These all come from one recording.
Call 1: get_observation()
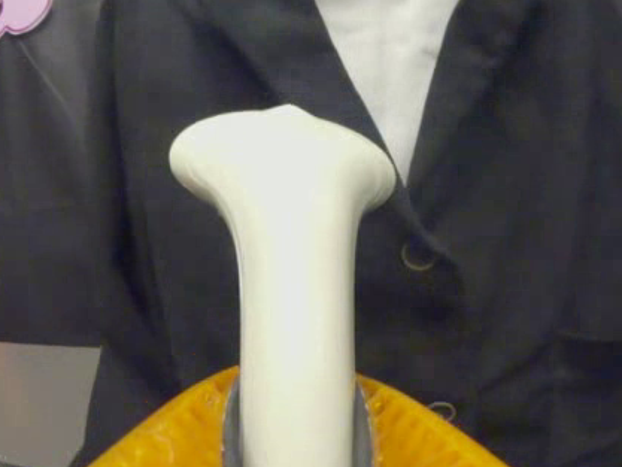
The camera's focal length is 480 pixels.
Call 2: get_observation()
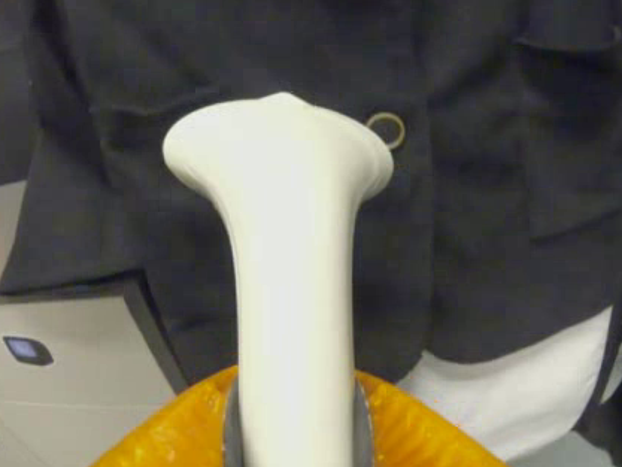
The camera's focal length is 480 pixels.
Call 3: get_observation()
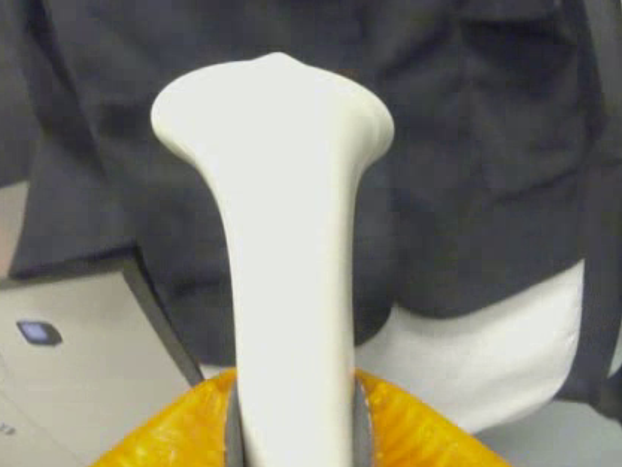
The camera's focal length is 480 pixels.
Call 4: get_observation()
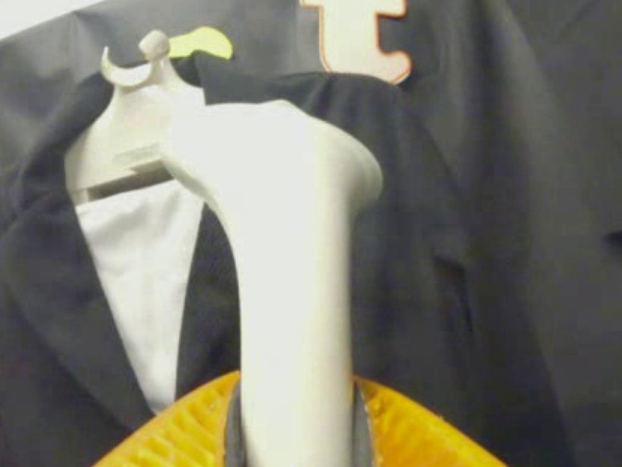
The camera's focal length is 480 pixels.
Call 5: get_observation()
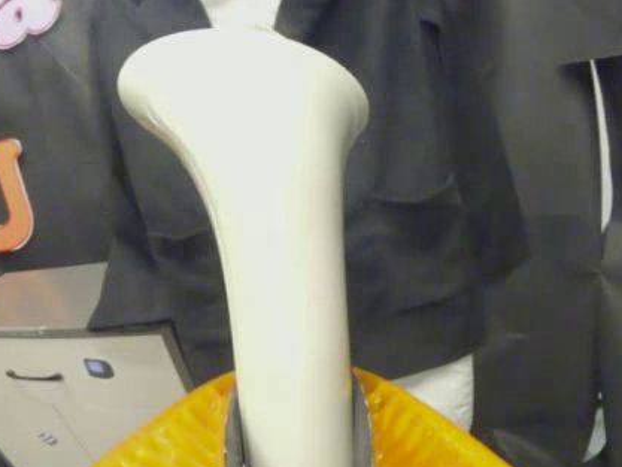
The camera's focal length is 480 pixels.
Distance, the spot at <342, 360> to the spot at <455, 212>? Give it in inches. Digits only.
15.3
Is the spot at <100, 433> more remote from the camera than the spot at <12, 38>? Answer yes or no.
No.
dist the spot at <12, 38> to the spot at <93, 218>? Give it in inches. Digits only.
21.3
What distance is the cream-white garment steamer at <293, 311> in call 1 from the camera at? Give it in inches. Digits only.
5.0
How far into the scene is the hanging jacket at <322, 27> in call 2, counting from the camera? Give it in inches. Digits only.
9.8
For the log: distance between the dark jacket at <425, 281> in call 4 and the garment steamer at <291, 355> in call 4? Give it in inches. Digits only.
7.2
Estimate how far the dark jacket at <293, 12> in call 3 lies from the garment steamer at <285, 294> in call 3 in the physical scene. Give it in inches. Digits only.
9.0
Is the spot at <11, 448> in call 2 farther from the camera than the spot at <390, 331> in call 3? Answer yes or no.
Yes.
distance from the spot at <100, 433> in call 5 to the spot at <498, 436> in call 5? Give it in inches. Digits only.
42.7
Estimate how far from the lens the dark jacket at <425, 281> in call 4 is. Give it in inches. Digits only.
11.4
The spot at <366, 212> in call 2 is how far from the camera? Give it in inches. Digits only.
11.4
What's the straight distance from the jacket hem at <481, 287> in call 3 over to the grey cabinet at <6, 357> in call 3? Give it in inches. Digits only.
18.2
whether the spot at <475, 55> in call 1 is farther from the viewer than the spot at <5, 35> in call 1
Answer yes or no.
No.
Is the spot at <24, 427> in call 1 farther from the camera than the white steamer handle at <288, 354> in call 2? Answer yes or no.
Yes.
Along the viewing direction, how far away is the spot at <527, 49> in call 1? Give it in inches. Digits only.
11.3
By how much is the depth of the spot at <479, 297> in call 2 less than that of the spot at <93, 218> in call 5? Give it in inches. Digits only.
29.0
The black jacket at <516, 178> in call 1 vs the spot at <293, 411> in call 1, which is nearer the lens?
spot at <293, 411> in call 1
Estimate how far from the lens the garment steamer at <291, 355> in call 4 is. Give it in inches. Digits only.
4.8
